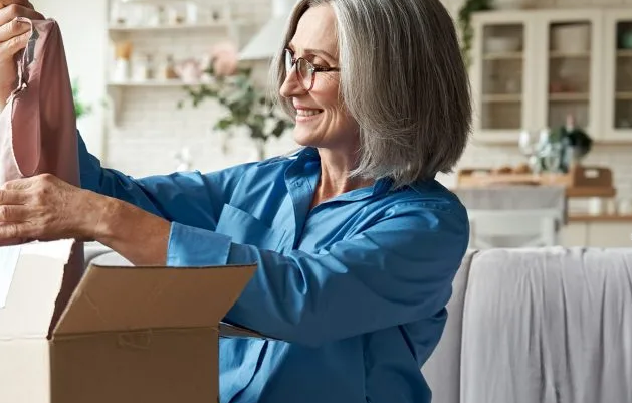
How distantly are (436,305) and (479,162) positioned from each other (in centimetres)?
703

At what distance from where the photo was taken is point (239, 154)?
8.68m

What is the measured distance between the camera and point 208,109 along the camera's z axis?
28.8ft

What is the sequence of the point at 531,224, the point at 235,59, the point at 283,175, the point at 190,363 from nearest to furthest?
the point at 190,363, the point at 283,175, the point at 531,224, the point at 235,59

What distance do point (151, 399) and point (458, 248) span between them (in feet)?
1.68

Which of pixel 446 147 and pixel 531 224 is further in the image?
pixel 531 224

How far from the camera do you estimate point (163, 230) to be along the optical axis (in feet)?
3.97

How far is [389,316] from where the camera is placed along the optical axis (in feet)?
4.43

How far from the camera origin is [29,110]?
133 centimetres

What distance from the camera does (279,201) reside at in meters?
1.63

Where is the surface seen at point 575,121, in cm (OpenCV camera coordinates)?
(182, -56, 806)

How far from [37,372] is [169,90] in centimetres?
794

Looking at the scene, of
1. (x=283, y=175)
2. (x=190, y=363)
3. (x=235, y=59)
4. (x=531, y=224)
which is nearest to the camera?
(x=190, y=363)

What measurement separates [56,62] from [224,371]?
0.45m

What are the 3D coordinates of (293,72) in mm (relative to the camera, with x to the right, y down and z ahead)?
(-30, -174, 1539)

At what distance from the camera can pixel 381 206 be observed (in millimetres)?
1470

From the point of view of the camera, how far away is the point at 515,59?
818 cm

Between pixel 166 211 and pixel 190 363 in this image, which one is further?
pixel 166 211

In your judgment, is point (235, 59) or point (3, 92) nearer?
point (3, 92)

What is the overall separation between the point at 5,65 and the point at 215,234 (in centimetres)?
37

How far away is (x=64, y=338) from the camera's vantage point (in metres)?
1.01

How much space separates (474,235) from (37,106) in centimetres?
417

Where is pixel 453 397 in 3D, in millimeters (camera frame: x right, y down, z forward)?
(261, 372, 2166)
